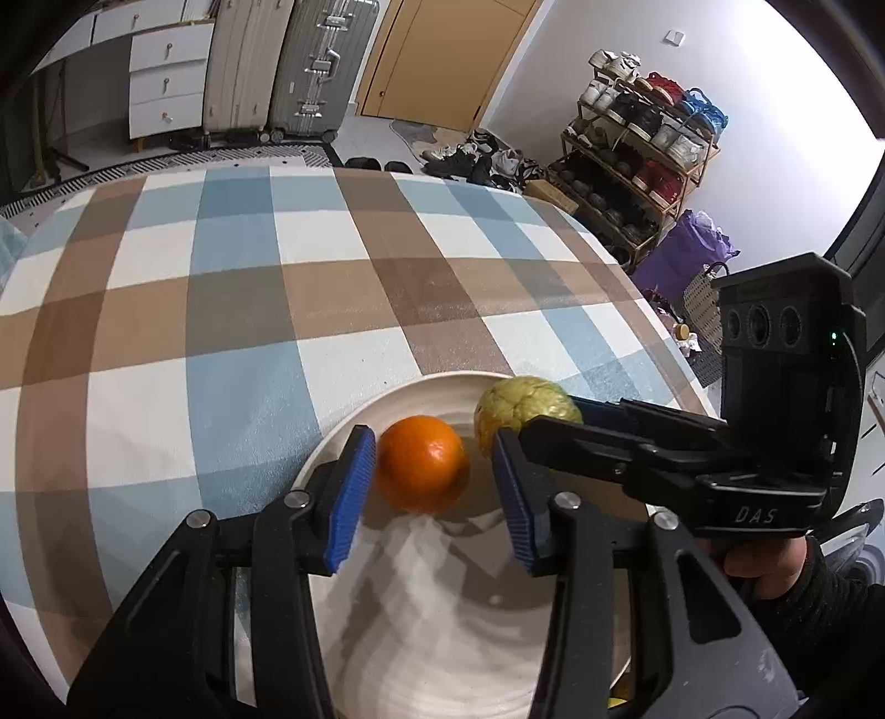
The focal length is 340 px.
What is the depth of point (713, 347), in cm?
84.7
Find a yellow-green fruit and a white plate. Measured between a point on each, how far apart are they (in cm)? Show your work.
Yellow-green fruit: at (511, 400), depth: about 14.9 cm
White plate: at (431, 623), depth: about 11.3 cm
Gap in the image plane: about 10.4 cm
Depth gap = 14.9 - 11.3 = 3.6 cm
Total distance = sqrt(gap in the image plane^2 + depth gap^2) = sqrt(10.4^2 + 3.6^2) = 11.0 cm
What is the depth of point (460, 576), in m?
0.13
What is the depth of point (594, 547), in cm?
6.1
